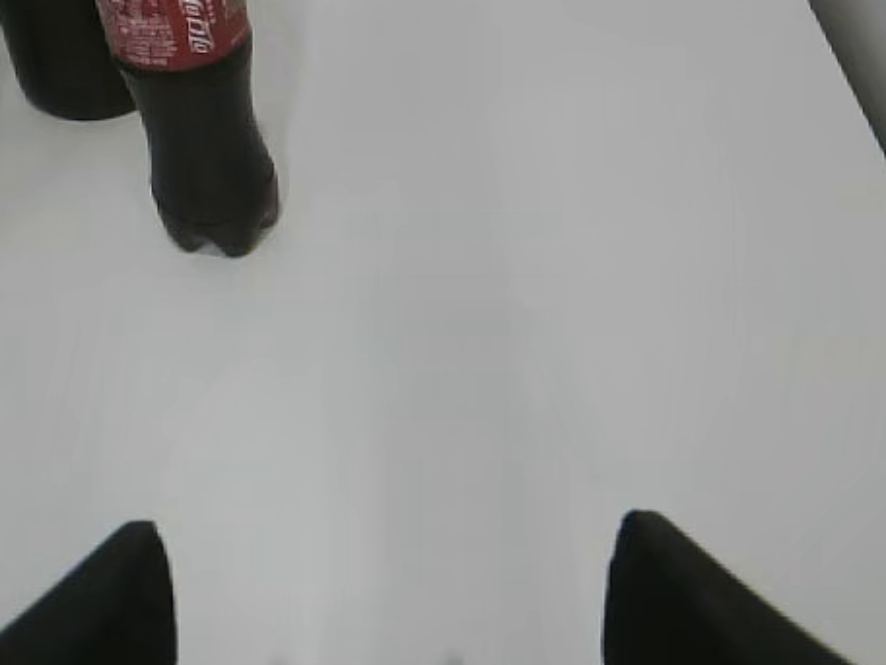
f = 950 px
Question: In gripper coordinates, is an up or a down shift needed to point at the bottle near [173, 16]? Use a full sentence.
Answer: In the gripper frame, pointing straight at the bottle near [173, 16] requires the gripper to move up.

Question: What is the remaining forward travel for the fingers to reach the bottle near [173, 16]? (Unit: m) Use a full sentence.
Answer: Ignoring sideways offset, the bottle near [173, 16] is ahead of the fingertips along the gripper's axis by 0.298 m.

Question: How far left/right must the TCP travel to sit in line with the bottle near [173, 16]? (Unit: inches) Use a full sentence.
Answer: The lateral shift required before the jaws line up with the bottle near [173, 16] is 3.1 in left.

